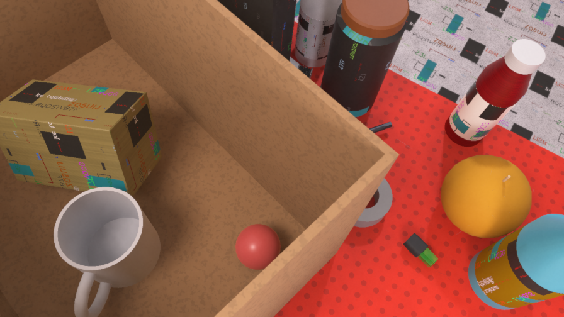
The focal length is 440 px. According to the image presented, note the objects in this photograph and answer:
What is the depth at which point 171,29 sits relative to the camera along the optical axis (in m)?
0.377

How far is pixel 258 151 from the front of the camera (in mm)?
410

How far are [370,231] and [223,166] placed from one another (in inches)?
6.66

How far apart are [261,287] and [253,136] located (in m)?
0.197

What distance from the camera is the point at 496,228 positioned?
41.1cm

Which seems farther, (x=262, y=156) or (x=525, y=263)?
(x=262, y=156)

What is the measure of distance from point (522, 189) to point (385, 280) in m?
0.154

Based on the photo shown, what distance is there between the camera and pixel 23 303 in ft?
1.339

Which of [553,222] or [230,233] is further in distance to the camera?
[230,233]

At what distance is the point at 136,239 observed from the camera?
1.192ft

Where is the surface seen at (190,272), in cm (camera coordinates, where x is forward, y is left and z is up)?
(42.8, 8.8, -11.0)

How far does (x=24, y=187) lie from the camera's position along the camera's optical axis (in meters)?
0.458

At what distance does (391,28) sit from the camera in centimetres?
38.9

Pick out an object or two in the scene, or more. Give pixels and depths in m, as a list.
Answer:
- plug (420, 250): 0.440 m
- mug (103, 240): 0.434 m
- ball (257, 246): 0.401 m
- box (78, 136): 0.374 m

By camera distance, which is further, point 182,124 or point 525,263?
point 182,124

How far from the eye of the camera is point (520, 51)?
397mm

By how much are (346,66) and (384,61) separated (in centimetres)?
3.6

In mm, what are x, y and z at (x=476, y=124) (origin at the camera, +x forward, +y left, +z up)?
(469, -206, 36)
